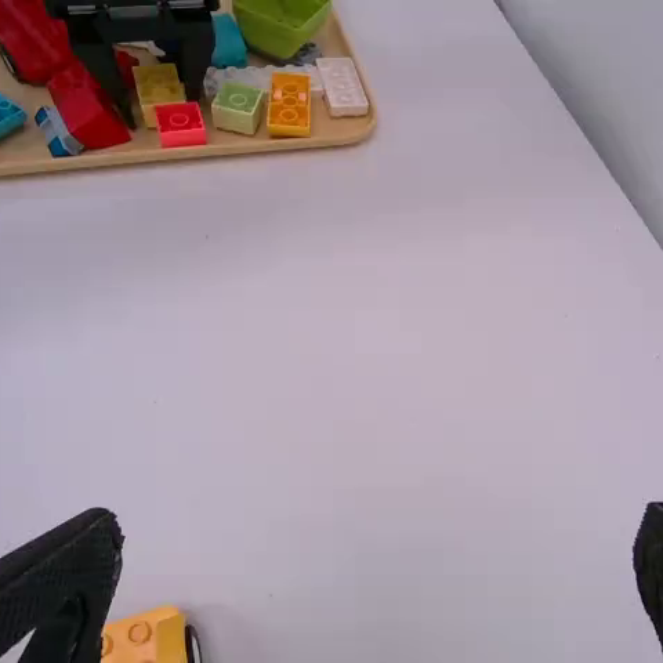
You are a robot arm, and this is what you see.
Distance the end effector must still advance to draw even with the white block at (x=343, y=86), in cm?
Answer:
43.3 centimetres
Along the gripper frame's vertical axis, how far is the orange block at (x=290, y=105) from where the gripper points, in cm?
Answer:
Up by 5.2 centimetres
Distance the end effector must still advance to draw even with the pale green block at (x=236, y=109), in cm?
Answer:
37.3 centimetres
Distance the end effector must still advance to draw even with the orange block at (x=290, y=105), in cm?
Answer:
38.5 centimetres
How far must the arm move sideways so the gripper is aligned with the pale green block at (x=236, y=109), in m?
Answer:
Left by 0.110 metres
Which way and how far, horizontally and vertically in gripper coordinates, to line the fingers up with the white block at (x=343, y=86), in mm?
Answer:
Left by 33 millimetres, then up by 65 millimetres
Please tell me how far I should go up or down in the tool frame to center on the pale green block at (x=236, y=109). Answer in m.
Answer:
Up by 0.050 metres
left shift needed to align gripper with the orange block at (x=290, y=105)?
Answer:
Yes
